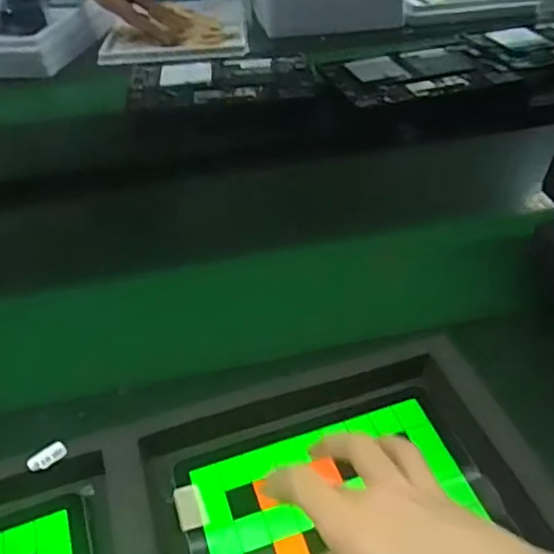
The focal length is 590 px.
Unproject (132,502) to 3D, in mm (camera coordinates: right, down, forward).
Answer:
(-77, 120, 313)

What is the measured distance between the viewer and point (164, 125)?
0.77 m

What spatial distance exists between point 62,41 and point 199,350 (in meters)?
0.61

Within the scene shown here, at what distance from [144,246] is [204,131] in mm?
173

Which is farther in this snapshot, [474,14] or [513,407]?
[474,14]

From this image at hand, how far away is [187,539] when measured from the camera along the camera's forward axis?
1.026 feet

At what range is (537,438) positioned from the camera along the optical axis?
466 millimetres

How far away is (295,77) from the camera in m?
0.82

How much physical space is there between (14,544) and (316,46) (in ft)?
2.74

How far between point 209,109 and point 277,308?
322 mm

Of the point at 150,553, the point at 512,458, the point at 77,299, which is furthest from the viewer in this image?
the point at 77,299

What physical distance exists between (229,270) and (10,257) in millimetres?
297

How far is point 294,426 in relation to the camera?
36.8cm

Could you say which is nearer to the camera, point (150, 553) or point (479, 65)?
point (150, 553)

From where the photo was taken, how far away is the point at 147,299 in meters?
0.58

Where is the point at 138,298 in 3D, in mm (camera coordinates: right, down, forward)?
(-135, 21, 574)

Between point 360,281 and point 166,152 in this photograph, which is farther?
point 166,152

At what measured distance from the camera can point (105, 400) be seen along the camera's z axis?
44.3cm

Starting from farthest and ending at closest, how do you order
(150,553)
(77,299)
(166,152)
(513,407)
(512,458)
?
(166,152) → (77,299) → (513,407) → (512,458) → (150,553)

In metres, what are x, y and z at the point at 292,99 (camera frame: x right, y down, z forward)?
(0.021, -0.234, 0.771)

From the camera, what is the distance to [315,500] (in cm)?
26.9

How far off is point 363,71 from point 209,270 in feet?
1.36

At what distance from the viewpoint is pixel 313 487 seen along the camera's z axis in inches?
10.73
